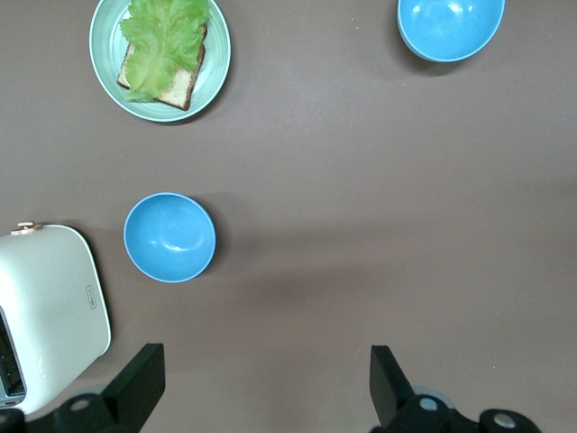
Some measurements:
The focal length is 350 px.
<question>Would nudging the toaster a little to the left in the camera's view make the gap between the toaster and the gripper smaller or larger?
[1] larger [2] smaller</question>
<answer>1</answer>
<question>During a right-to-left gripper sweep in the camera's view, is the toaster reached after or before the gripper's present spot?
[1] after [2] before</question>
<answer>1</answer>
